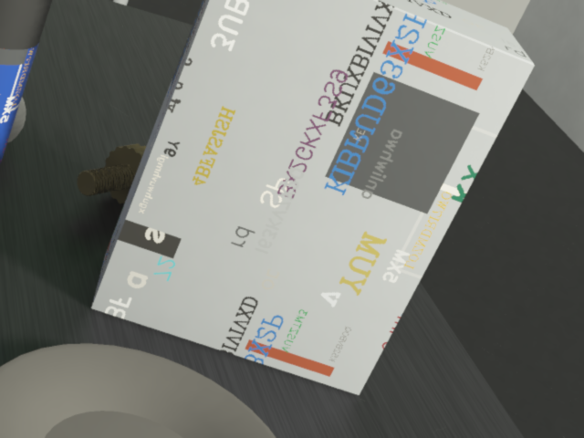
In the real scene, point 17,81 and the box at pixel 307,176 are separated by 154 mm, point to point.
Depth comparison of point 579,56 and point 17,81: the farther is point 579,56.
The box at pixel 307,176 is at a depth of 535 mm.
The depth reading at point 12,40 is 519 mm.
